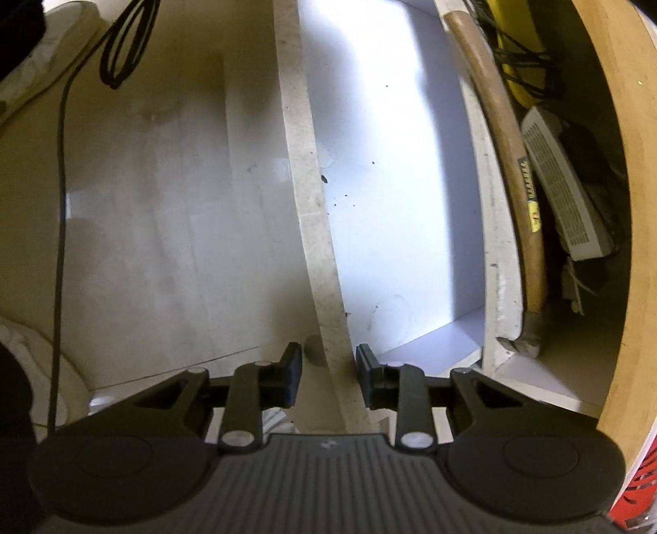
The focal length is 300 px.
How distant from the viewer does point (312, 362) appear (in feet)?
0.425

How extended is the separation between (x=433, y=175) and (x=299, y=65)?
23.0 cm

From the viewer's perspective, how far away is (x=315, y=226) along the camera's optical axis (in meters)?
0.114

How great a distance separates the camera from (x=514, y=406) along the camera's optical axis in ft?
0.218

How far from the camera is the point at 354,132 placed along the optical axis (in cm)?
24.6

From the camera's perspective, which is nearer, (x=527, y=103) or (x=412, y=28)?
(x=527, y=103)

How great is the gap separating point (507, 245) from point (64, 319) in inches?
16.68

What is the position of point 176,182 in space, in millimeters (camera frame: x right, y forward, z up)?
(-139, 253, 89)

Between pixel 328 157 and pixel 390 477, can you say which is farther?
pixel 328 157

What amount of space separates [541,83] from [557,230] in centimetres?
14.7

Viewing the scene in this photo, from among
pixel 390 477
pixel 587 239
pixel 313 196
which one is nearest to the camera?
pixel 390 477

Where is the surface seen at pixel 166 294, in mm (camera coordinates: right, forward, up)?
(-157, 274, -16)

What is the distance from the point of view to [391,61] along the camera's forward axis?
0.258 meters

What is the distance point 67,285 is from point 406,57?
0.426 metres

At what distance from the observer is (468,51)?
172mm

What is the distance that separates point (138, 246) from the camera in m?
0.254

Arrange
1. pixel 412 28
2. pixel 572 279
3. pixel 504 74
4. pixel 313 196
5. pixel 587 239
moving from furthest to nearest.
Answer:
pixel 412 28 → pixel 572 279 → pixel 504 74 → pixel 587 239 → pixel 313 196

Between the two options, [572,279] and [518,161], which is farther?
[572,279]

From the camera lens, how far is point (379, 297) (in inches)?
10.86

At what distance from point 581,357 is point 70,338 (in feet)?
1.657

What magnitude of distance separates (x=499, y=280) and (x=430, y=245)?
3.49 inches

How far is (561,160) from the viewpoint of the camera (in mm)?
199

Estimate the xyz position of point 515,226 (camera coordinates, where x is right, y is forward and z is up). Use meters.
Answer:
(0.170, 0.236, 0.047)
